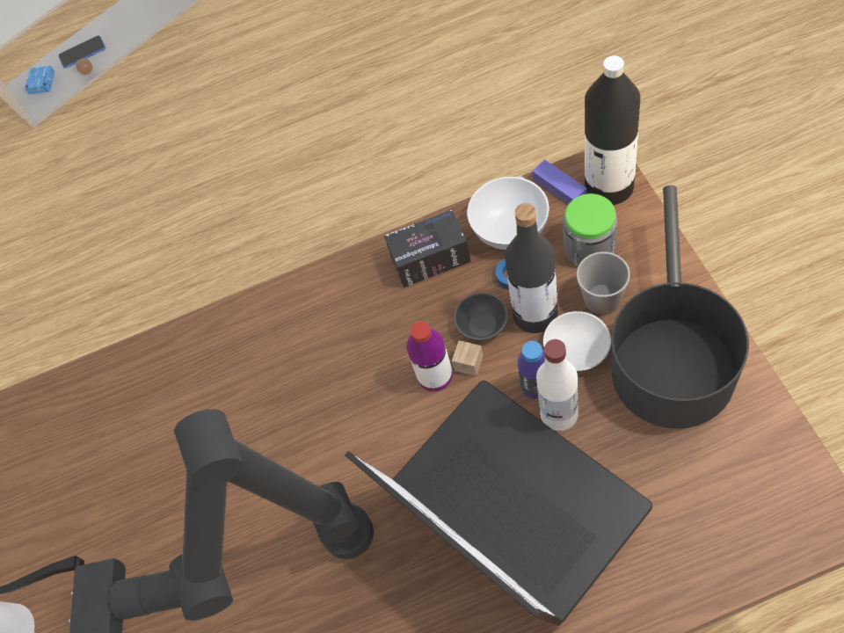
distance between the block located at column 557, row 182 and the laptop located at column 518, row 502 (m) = 0.59
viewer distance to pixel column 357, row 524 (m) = 1.34
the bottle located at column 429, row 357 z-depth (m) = 1.45
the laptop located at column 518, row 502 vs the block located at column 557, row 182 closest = laptop
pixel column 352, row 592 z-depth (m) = 1.41
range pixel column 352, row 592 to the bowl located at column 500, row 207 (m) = 0.72
